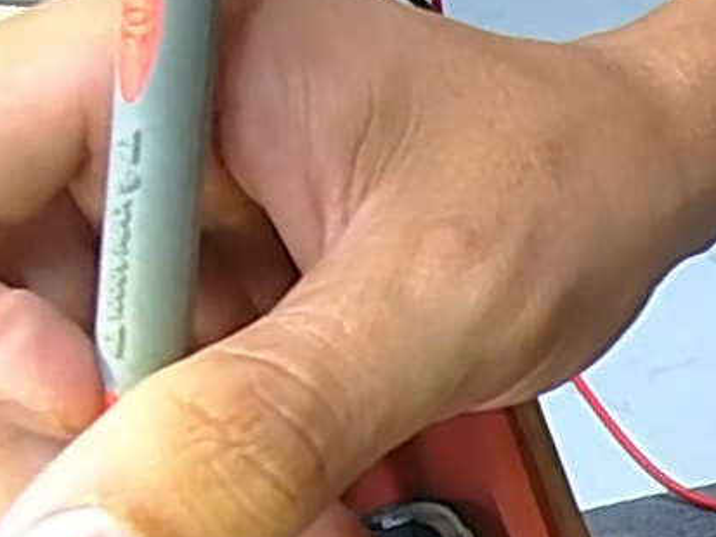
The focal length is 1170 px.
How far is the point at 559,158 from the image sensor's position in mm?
151

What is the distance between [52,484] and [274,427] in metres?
0.024

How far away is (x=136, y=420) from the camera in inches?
4.98

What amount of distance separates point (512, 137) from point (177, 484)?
0.060 meters

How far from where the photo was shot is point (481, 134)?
5.82 inches

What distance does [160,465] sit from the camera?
0.404 ft

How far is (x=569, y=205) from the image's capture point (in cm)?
14.9

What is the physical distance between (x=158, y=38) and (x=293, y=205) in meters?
0.029

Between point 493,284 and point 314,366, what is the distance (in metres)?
0.024

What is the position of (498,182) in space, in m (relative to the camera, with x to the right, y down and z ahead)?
(0.018, -0.011, 0.145)

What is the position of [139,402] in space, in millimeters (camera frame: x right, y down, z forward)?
(-22, 14, 128)

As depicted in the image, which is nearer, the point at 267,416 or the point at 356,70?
the point at 267,416

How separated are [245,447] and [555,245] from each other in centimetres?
4.7

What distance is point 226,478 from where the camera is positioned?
0.401 feet

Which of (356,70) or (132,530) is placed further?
(356,70)

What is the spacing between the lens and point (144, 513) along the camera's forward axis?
0.405 feet

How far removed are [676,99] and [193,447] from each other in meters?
0.099

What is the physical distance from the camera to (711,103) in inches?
7.26

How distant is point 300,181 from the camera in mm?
144

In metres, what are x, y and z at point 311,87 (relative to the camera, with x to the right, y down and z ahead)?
(-0.005, -0.022, 0.141)
